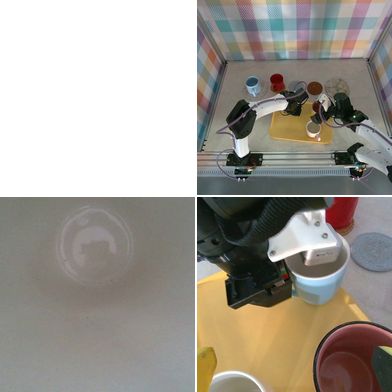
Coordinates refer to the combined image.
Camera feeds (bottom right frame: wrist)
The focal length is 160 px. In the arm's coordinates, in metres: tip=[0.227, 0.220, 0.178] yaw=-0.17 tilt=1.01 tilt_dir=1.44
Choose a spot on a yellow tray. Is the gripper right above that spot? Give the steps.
Yellow tray: pixel (265, 331)
Going straight down, the gripper lands at: (301, 377)
Offset right in the picture ≈ -0.059 m
Offset up in the picture ≈ 0.072 m
Picture right, in the arm's axes = (cos(yaw), sin(yaw)) = (cos(-0.17), sin(-0.17)) = (0.986, -0.169)
Picture up, in the arm's axes = (-sin(yaw), cos(yaw)) = (0.169, 0.986)
Move = offset right * picture right + offset up * picture up = -0.059 * (0.986, -0.169) + 0.072 * (0.169, 0.986) = (-0.046, 0.081) m
Target = tip + move = (0.227, 0.220) + (-0.046, 0.081) = (0.181, 0.301) m
Distance to move = sqrt((-0.046)^2 + 0.081^2) = 0.093 m
Lined up (within 0.02 m)? 0.093 >= 0.02, so no
